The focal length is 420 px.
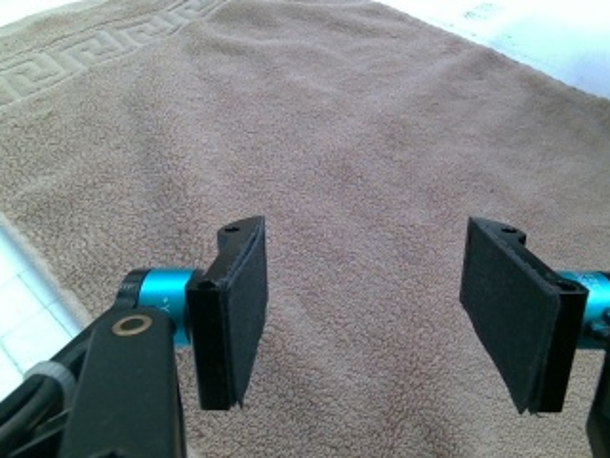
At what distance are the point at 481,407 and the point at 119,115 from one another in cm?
25.9

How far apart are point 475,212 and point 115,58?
0.273m

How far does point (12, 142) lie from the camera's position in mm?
248

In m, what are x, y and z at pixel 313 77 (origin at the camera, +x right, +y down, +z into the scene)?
(0.007, -0.112, 0.305)

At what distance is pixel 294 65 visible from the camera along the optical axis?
0.313 meters

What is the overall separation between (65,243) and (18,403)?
0.161 m

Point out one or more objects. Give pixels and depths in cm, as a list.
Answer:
- bare towel (351, 144): 25.6 cm

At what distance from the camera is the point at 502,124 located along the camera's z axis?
0.278 meters

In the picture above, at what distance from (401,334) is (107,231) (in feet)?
0.494

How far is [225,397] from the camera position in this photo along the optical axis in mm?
76

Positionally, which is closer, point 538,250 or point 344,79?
point 538,250

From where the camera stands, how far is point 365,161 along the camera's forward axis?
0.247 meters

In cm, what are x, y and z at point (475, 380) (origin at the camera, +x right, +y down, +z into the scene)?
(7.2, 6.4, 16.9)

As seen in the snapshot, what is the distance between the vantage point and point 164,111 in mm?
272

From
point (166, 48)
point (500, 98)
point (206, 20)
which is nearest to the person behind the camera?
point (500, 98)

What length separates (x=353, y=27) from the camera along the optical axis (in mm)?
354

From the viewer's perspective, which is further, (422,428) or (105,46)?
(105,46)

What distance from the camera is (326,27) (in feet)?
1.160
